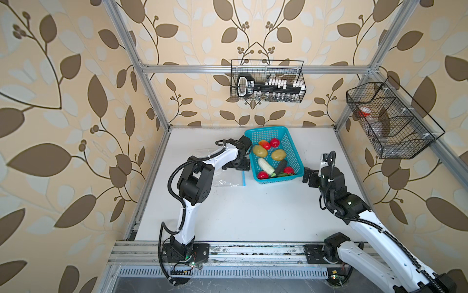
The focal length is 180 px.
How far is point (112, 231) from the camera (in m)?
0.763
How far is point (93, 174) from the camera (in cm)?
66.4
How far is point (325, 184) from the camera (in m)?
0.579
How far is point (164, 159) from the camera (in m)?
1.081
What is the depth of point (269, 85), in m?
0.838
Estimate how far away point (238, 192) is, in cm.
93.3
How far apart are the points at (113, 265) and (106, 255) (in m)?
0.058
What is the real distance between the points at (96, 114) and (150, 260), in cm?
61.5
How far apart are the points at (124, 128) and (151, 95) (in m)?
0.296
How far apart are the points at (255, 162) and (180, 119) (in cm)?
59.4
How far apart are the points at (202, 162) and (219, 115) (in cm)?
66.9
